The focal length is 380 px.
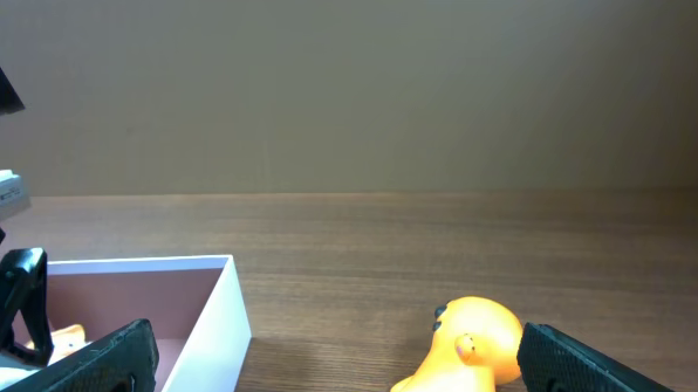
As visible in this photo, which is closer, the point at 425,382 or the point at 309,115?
the point at 425,382

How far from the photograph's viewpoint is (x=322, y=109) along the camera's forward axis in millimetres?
595

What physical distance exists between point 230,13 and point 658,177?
693mm

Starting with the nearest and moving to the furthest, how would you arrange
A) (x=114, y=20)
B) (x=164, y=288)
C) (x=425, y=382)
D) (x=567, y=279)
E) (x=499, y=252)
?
1. (x=425, y=382)
2. (x=164, y=288)
3. (x=567, y=279)
4. (x=499, y=252)
5. (x=114, y=20)

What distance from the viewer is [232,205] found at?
626 mm

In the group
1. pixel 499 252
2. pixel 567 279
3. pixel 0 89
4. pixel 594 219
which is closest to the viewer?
pixel 0 89

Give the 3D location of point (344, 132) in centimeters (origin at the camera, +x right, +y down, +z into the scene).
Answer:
(-0.7, -10.1, 60.7)

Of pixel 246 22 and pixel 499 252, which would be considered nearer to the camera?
pixel 499 252

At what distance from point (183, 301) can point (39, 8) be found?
54.8cm

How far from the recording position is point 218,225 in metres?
0.568

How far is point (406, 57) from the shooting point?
548mm

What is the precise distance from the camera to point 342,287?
0.414 metres

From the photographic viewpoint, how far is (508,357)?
0.263 metres

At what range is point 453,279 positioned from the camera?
16.38 inches

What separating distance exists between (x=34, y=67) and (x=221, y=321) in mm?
613

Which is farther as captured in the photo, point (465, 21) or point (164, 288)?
point (465, 21)

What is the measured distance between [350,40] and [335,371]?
1.429 ft

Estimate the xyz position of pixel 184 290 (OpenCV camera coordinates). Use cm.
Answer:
(-14.4, 8.3, 32.9)

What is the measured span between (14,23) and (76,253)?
380 mm

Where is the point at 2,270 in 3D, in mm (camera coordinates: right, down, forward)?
(-190, 41, 205)

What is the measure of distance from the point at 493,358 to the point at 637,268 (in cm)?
26.7

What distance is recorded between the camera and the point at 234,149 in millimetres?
640

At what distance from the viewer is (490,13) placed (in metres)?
0.511
